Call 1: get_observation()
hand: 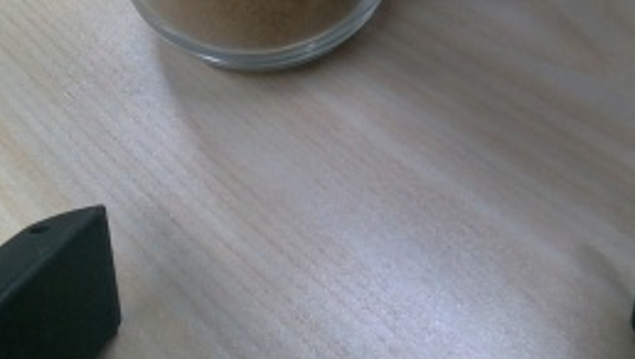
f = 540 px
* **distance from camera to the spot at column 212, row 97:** 14.4 cm.
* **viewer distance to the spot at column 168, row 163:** 13.5 cm.
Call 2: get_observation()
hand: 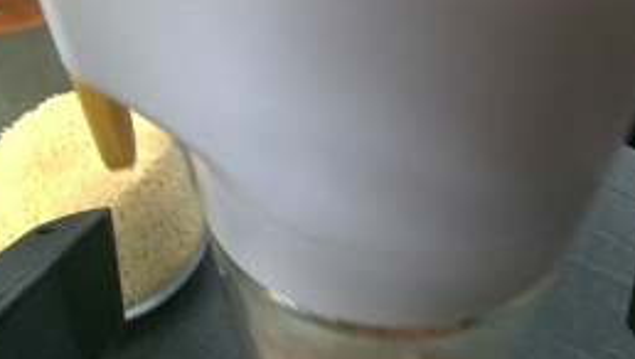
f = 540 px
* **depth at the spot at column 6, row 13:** 11.6 cm.
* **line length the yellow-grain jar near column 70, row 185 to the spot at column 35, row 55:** 3.4 cm.
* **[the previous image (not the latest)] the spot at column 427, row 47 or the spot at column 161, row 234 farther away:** The spot at column 427, row 47.
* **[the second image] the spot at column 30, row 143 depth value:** 13.3 cm.
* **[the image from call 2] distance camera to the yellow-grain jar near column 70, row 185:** 13.9 cm.
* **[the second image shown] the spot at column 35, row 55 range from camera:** 12.4 cm.
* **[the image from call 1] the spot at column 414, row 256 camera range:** 12.3 cm.
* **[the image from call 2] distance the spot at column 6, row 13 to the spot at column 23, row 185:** 4.4 cm.
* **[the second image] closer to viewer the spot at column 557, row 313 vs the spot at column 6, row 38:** The spot at column 6, row 38.
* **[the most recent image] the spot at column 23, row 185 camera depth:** 13.7 cm.
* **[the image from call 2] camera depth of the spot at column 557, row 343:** 16.2 cm.
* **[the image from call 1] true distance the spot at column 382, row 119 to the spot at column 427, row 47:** 2.7 cm.
